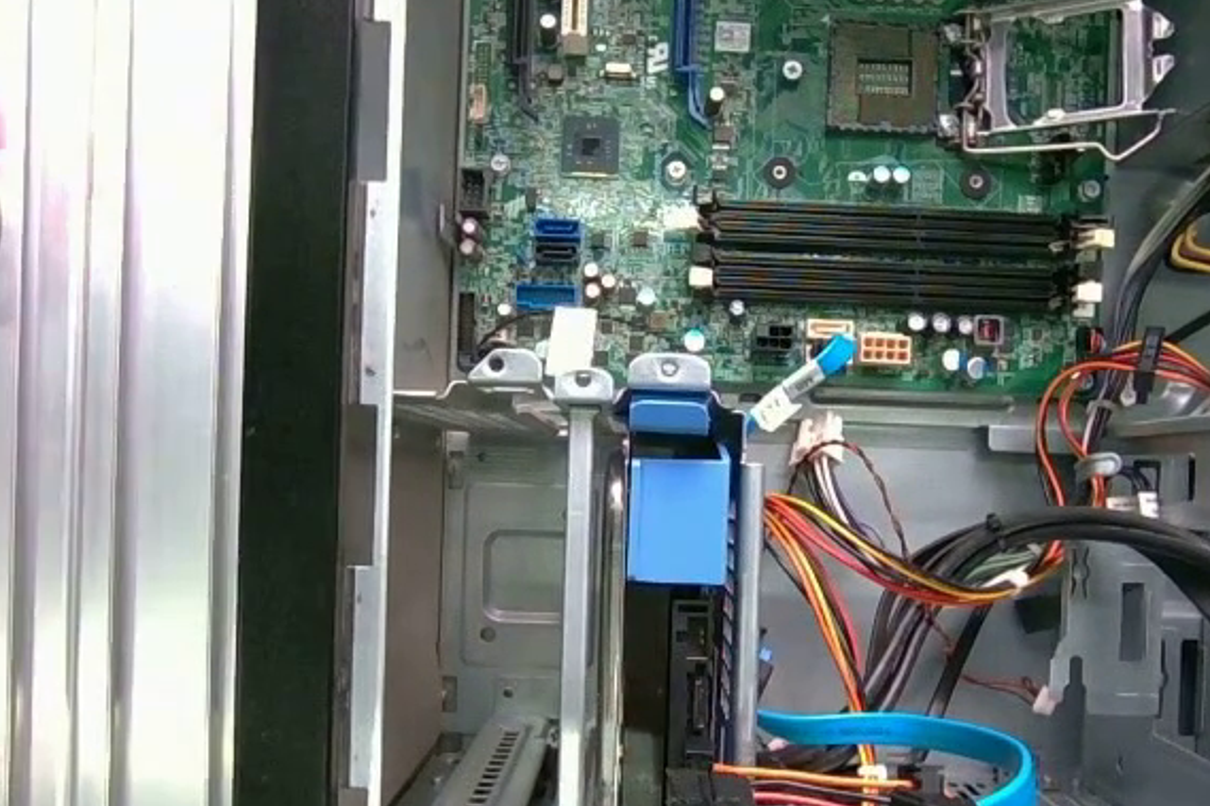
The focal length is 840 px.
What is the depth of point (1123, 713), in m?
0.281
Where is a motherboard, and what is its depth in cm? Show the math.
Pixel: (711, 158)
Edges: (460, 178), (1104, 178)
Size in pixels = 1104 - 460 = 644 px
True size ≈ 24.6 cm
Distance from the camera = focal length × true size / size in pixels = 840 × 24.6 / 644 = 32.1 cm
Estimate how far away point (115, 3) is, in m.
0.334
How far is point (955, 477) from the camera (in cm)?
33.3
